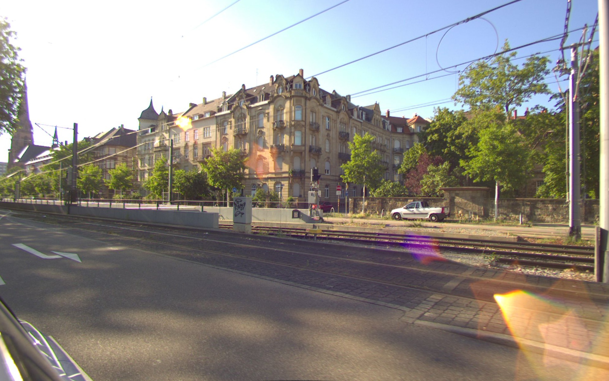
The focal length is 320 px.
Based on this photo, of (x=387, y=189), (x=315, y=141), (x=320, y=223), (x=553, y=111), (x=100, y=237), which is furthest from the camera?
(x=315, y=141)

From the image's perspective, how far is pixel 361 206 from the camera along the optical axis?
106 feet

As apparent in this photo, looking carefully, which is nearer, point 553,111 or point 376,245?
point 376,245

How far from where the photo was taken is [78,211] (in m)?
23.3

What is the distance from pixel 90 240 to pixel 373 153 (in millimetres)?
24343

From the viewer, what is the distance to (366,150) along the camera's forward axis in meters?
27.7

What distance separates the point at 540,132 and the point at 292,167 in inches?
1165

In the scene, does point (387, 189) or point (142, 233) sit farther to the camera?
point (387, 189)

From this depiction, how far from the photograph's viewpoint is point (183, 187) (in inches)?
2021

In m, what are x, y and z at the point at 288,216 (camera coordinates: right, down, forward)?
(-0.72, 1.74, 21.04)

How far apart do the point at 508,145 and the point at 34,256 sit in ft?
79.7

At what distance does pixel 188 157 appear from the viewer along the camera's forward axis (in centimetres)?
6267

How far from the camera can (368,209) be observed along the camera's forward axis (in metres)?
31.7

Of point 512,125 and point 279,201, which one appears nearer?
point 512,125

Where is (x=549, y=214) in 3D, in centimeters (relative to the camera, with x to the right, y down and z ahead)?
(1808, 178, 2287)

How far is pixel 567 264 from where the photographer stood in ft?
26.8

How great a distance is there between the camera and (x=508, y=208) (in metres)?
24.4

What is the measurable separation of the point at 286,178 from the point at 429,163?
2056 centimetres

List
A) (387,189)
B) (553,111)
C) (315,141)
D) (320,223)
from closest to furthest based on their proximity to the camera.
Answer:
(320,223), (553,111), (387,189), (315,141)

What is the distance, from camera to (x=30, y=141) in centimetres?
2259

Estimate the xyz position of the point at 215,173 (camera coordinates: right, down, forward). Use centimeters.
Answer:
(-1022, -192, 3820)

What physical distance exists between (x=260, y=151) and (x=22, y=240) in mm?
40213

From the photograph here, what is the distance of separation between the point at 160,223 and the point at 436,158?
27.6 meters
